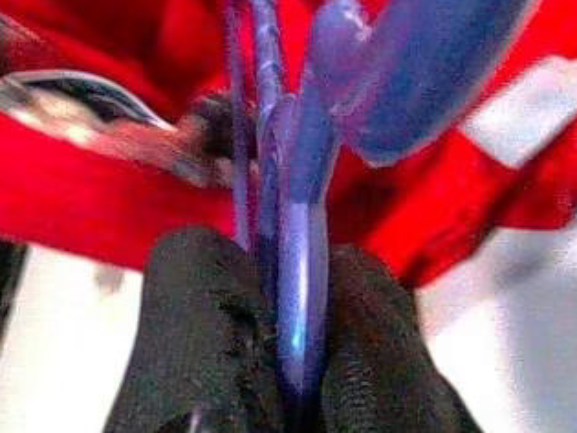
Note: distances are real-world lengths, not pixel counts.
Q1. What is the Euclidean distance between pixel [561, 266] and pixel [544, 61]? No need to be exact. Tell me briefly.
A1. Around 5 centimeters.

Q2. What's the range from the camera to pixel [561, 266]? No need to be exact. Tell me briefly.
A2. Looks like 18 centimeters.

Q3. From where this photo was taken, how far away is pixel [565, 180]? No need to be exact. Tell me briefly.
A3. I'd say 19 centimeters.

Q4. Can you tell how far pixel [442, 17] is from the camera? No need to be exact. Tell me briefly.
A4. It's 5 centimeters away.

